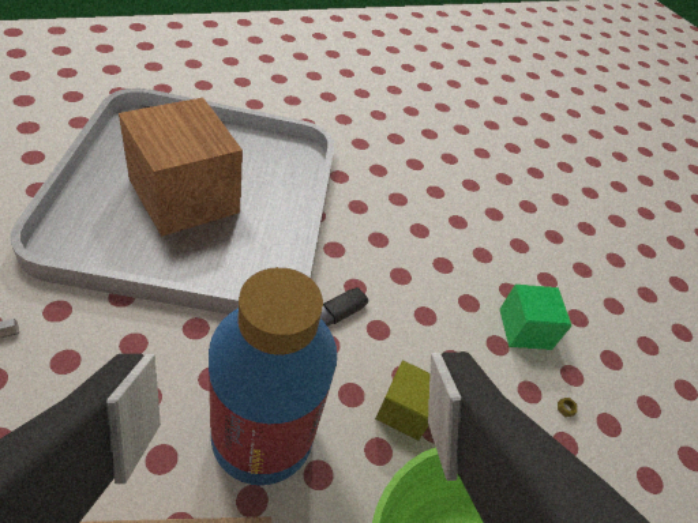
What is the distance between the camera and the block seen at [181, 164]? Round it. 32 cm.
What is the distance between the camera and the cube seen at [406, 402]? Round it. 28 cm.
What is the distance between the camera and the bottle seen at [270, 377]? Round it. 20 cm.
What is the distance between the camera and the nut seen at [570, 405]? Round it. 33 cm.
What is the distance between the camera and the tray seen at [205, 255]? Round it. 35 cm.
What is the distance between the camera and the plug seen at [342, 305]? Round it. 34 cm.
